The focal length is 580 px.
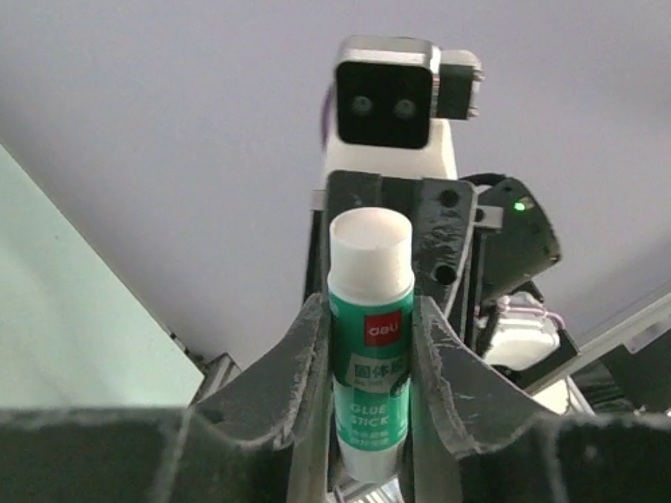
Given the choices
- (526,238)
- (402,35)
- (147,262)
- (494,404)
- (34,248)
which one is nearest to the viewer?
(494,404)

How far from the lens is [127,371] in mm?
689

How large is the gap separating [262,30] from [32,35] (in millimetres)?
297

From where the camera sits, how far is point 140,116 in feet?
2.60

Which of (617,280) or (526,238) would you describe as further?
(617,280)

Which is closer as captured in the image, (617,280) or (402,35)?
(402,35)

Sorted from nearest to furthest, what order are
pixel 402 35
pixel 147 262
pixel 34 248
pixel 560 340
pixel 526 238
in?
1. pixel 526 238
2. pixel 560 340
3. pixel 34 248
4. pixel 402 35
5. pixel 147 262

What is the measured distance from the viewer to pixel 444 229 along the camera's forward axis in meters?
0.22

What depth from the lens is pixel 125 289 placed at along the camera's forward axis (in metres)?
0.79

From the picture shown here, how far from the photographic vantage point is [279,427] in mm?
75

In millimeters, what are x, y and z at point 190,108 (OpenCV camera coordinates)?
(-192, -192, 787)

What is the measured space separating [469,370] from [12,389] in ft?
1.81

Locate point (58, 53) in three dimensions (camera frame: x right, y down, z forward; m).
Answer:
(-0.359, -0.259, 0.776)

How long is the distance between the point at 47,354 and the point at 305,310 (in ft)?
1.81

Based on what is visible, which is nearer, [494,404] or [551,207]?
[494,404]

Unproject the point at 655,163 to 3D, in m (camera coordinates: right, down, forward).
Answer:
(0.449, -0.123, 0.771)

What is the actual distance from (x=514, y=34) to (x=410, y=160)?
1.895 ft

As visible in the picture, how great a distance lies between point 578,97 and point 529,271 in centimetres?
54.6

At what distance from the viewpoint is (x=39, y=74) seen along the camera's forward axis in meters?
0.79

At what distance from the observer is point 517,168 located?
2.574 ft

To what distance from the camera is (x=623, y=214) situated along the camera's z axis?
79.6 centimetres

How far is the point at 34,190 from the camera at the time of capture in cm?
74.7

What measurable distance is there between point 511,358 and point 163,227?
53.4cm
